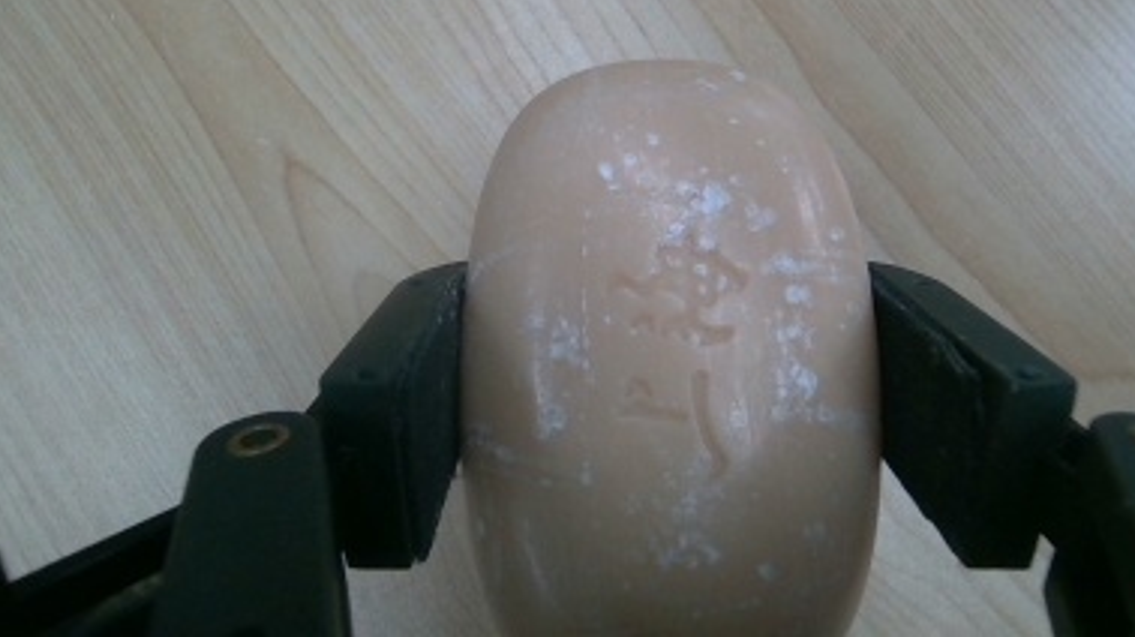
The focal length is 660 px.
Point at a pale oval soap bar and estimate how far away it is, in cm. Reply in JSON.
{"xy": [671, 362], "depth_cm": 6.8}
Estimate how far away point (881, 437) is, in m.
0.081
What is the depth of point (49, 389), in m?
0.136
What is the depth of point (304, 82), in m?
0.150
